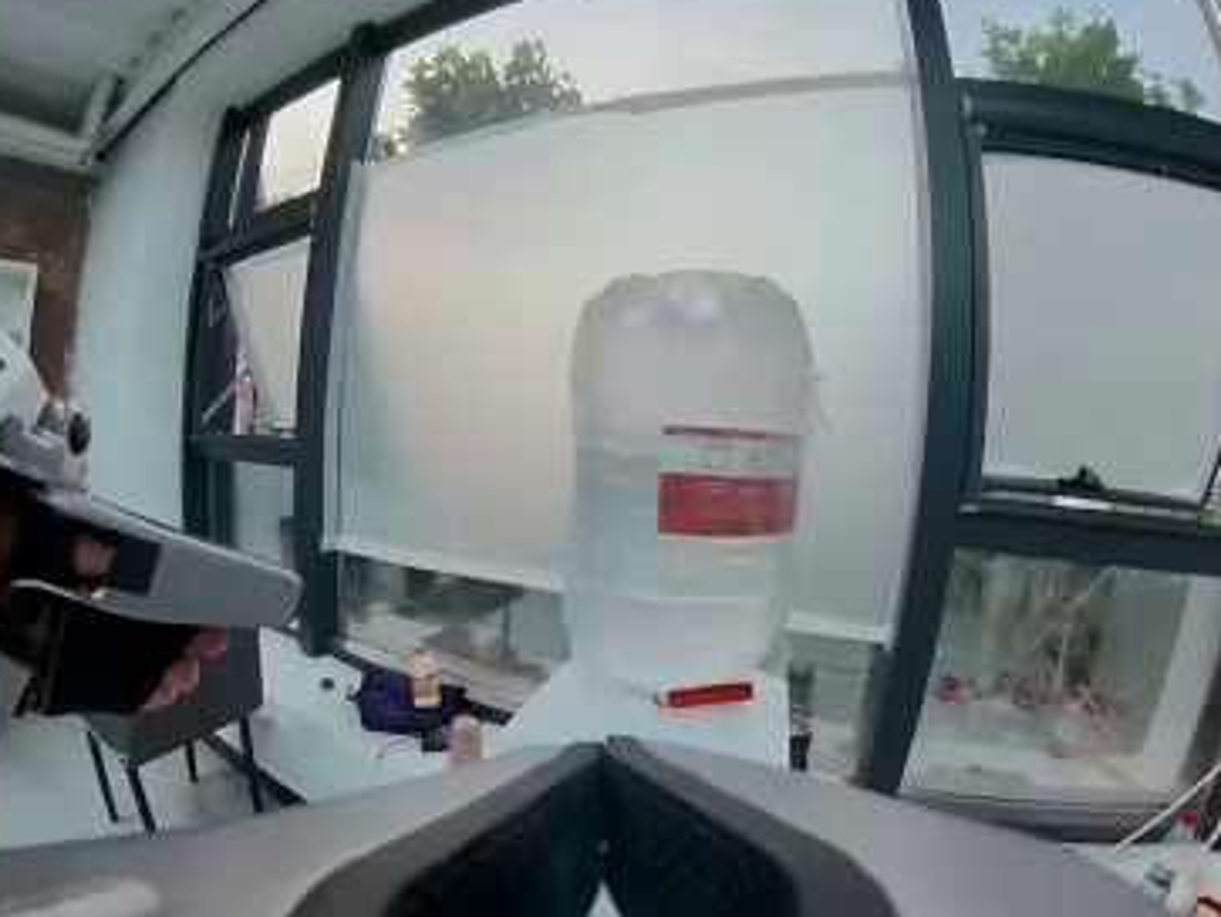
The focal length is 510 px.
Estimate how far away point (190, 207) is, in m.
1.645
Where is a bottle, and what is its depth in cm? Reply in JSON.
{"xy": [689, 365], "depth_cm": 45.2}
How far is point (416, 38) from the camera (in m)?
1.321
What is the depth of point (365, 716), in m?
1.168
